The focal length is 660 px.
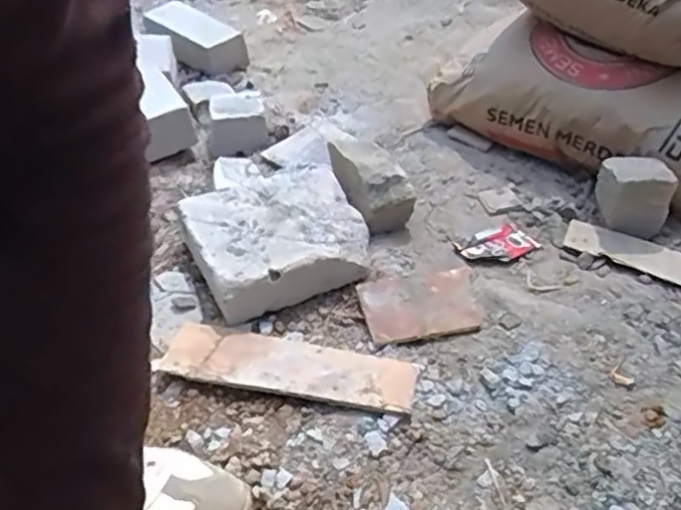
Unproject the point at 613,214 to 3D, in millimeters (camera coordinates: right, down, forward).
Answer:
(412, -61, 978)

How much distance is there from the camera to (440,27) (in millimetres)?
1565

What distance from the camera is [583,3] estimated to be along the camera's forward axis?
100.2cm

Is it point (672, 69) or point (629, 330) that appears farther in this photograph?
point (672, 69)

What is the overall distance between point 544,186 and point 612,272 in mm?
222

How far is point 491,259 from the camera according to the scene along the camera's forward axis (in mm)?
925

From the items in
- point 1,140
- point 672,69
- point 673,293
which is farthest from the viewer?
point 672,69

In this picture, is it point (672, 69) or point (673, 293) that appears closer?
point (673, 293)

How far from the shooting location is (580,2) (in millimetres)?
1004

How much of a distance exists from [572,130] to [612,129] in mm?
61

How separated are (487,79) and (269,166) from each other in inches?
15.65

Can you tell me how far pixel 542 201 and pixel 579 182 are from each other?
79mm

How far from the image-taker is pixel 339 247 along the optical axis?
34.02 inches

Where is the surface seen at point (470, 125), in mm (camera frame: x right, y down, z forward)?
(229, -230, 1157)

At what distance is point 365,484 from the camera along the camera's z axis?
672 millimetres

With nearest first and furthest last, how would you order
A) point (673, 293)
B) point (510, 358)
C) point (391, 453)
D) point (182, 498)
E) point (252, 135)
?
1. point (182, 498)
2. point (391, 453)
3. point (510, 358)
4. point (673, 293)
5. point (252, 135)

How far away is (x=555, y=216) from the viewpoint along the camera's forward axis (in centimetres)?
99.3

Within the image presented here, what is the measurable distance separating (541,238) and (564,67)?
0.295 meters

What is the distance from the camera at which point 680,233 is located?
0.958 meters

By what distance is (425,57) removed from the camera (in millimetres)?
1452

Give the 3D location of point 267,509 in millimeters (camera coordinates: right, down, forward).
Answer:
(-71, 250, 653)

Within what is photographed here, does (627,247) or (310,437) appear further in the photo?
(627,247)

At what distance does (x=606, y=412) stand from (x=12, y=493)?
61.2cm
